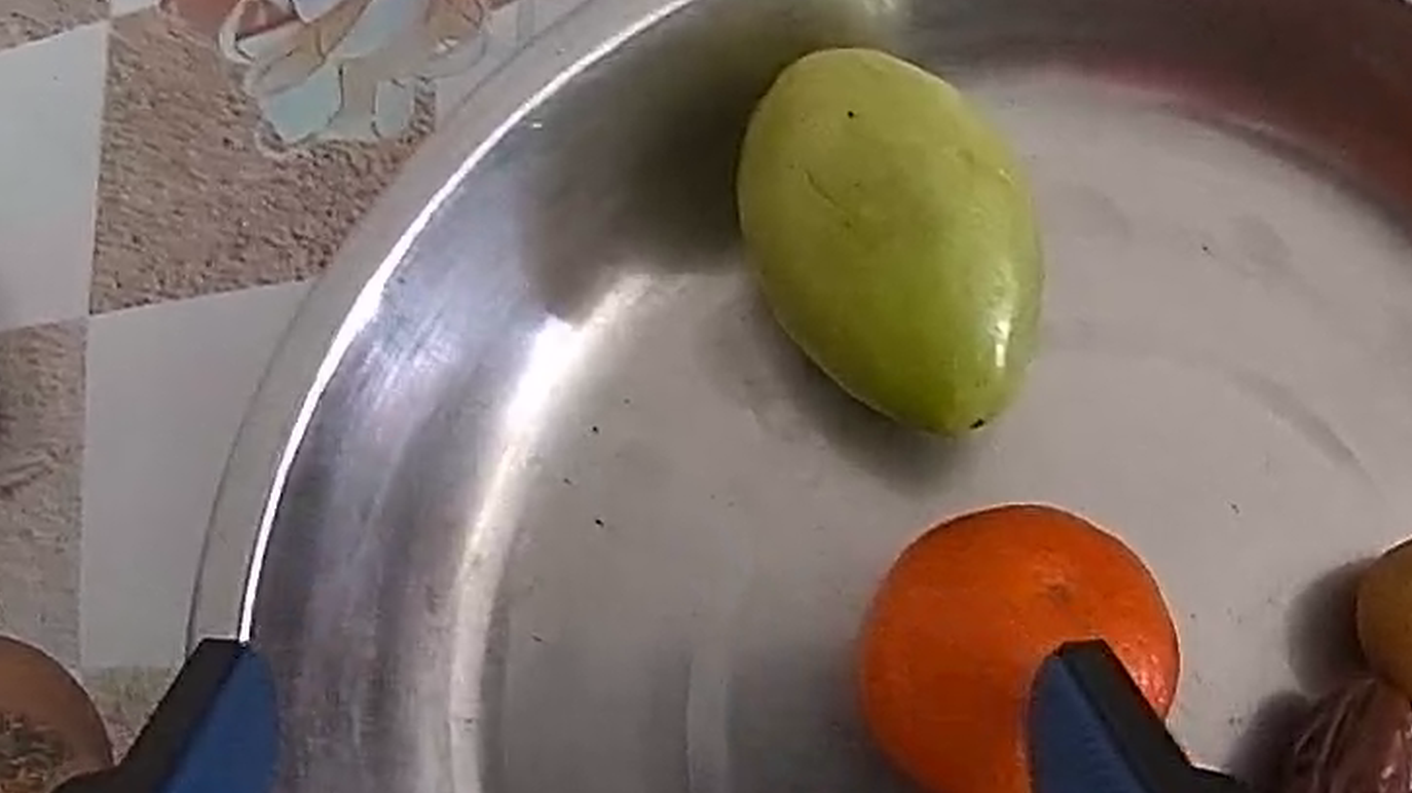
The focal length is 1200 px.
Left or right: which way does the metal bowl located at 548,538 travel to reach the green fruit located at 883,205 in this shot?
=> Right
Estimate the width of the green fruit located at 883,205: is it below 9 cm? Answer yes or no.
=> Yes
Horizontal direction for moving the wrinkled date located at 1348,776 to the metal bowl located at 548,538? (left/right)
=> Left
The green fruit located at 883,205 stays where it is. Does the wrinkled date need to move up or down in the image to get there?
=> Up
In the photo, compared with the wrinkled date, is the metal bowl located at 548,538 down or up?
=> Up
